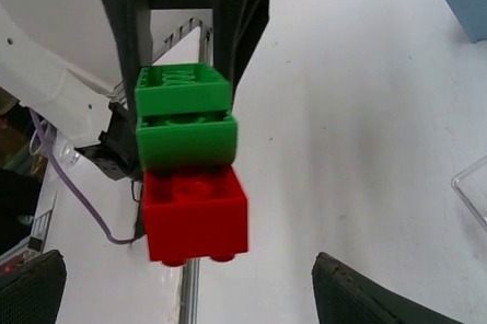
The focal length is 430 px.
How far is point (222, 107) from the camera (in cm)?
13.6
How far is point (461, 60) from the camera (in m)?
0.380
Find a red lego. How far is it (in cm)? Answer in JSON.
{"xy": [195, 208], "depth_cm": 12.4}
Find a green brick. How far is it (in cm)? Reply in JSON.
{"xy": [197, 139], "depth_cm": 13.3}
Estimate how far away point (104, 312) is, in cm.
67.3
